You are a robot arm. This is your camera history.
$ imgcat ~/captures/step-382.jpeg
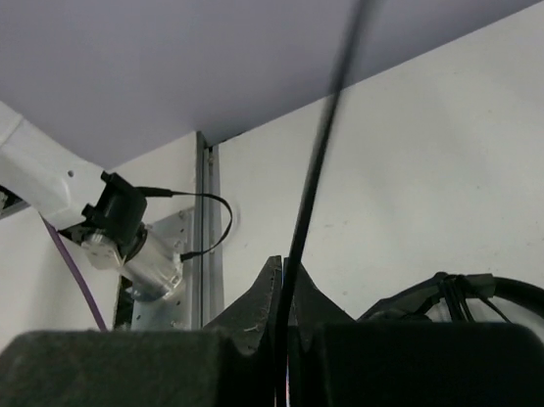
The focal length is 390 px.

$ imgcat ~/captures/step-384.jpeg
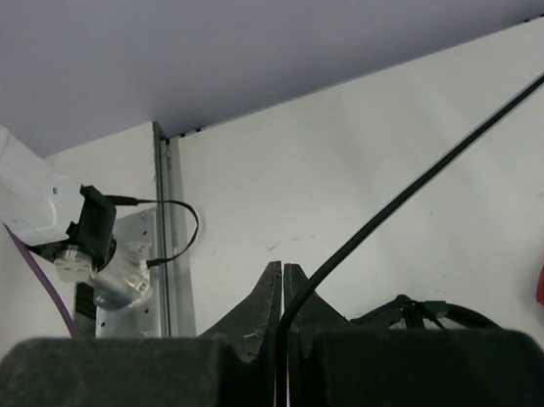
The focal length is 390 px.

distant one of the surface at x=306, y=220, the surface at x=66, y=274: The surface at x=306, y=220.
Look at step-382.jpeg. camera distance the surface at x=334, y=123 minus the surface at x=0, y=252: -179 millimetres.
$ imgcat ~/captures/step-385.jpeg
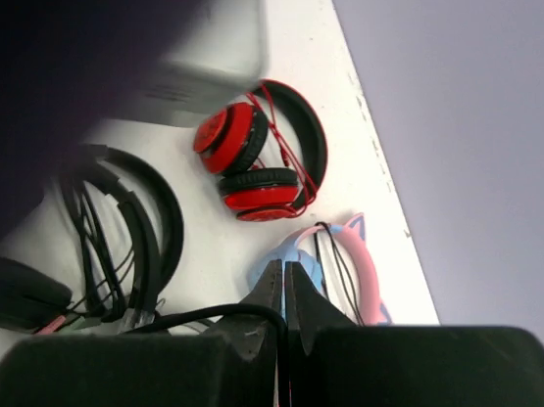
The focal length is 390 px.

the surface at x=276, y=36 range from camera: 540 millimetres.
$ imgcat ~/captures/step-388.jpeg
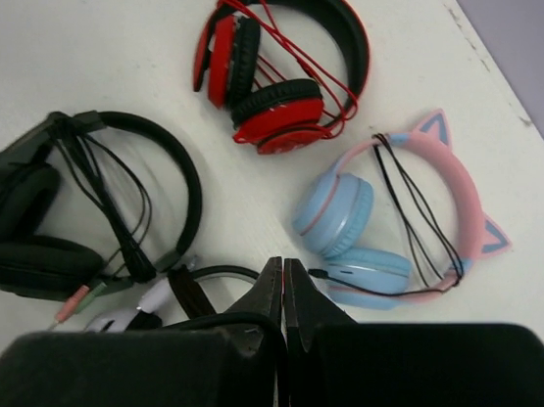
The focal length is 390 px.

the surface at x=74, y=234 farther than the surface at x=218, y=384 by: 344 millimetres.
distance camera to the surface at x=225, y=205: 401 millimetres.
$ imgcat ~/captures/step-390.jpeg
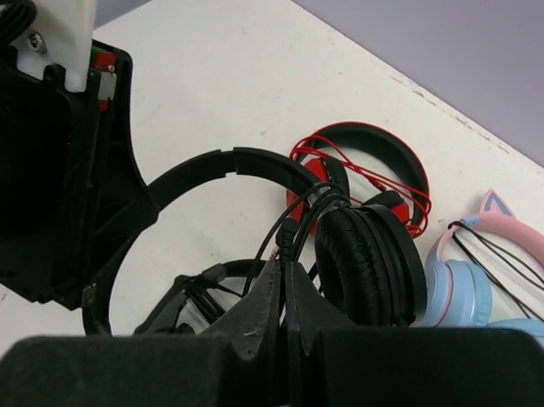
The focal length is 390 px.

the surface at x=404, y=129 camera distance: 539 millimetres.
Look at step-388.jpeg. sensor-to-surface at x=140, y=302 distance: 332 millimetres.
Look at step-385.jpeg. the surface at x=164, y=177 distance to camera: 427 millimetres.
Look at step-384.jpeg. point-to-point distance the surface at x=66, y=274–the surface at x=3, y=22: 359 millimetres.
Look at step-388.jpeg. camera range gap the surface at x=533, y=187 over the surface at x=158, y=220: 61 millimetres.
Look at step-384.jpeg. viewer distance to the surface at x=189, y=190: 599 millimetres.
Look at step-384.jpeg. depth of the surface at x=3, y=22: 521 millimetres.
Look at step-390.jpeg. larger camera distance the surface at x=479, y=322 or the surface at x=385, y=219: The surface at x=479, y=322.
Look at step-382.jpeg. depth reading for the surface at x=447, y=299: 331 millimetres.
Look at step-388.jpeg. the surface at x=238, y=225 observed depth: 402 millimetres.
